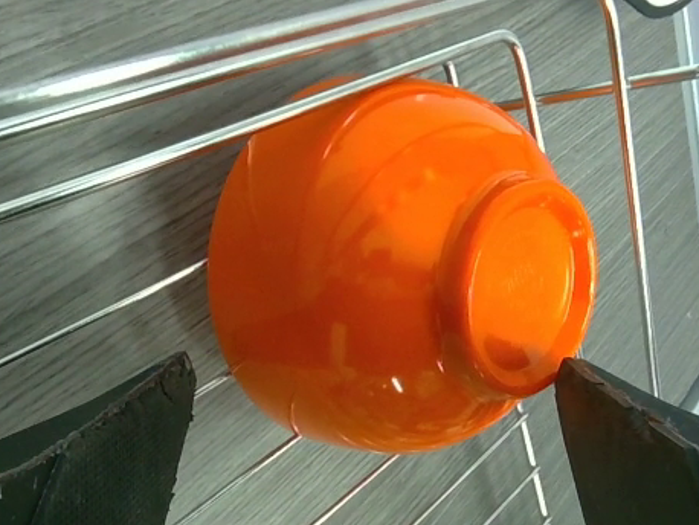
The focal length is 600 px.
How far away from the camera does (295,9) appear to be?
0.633 feet

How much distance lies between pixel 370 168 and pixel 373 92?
22mm

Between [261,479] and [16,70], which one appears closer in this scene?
[16,70]

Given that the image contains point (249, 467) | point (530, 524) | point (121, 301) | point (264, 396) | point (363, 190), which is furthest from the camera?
point (530, 524)

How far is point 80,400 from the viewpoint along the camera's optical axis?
0.534 feet

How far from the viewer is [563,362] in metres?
0.141

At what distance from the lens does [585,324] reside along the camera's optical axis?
0.147m

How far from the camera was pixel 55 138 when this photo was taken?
0.509ft

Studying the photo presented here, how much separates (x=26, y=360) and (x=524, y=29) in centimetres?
22.8

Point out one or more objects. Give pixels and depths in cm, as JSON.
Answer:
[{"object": "bowl", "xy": [392, 270], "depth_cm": 12.3}]

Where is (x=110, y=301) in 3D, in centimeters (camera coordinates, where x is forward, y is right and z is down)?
(16.6, -6.4, 1.1)

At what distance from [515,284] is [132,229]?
103 mm

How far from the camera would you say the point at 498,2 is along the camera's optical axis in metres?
0.250

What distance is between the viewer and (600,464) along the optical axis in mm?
116

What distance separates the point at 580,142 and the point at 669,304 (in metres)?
0.150

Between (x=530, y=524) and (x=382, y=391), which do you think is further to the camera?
(x=530, y=524)

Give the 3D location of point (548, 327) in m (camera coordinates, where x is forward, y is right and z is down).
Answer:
(0.139, 0.047, 0.015)

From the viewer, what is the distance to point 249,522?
19.7cm
